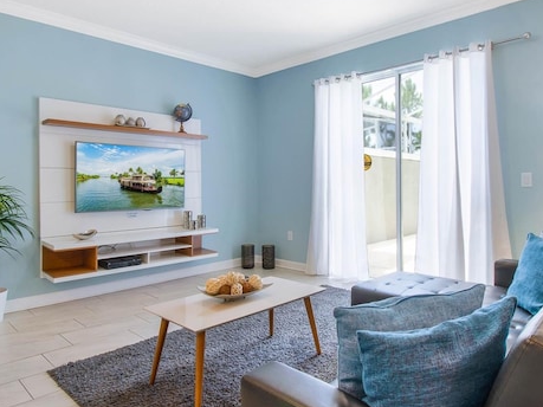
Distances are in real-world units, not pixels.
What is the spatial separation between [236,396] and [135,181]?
2.72 metres

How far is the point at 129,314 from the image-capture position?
334 cm

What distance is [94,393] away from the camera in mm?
2064

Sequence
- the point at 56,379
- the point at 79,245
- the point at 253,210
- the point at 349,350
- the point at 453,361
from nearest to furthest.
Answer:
the point at 453,361, the point at 349,350, the point at 56,379, the point at 79,245, the point at 253,210

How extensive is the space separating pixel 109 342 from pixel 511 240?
130 inches

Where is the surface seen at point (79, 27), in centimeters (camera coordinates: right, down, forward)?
(-189, -174, 368)

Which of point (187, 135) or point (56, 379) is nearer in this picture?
point (56, 379)

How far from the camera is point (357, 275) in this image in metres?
4.19

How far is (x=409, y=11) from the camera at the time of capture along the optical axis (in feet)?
11.2

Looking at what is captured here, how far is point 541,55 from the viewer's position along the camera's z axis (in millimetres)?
2938

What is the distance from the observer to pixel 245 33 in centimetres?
394

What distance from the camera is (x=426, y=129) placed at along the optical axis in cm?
356

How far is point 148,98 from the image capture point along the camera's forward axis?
424cm

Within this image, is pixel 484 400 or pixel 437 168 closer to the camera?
pixel 484 400

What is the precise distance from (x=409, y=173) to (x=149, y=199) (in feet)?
9.34

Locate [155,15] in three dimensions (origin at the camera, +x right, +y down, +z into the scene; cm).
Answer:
(-110, -179, 353)

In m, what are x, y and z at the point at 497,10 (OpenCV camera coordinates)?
(1.98, -1.69, 3.15)

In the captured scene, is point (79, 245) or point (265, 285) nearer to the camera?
point (265, 285)

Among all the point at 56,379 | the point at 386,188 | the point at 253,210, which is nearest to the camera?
the point at 56,379

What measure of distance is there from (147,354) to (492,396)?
7.28ft

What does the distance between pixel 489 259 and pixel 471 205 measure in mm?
483

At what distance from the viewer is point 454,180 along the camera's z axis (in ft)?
11.0

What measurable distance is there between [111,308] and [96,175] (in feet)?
4.26
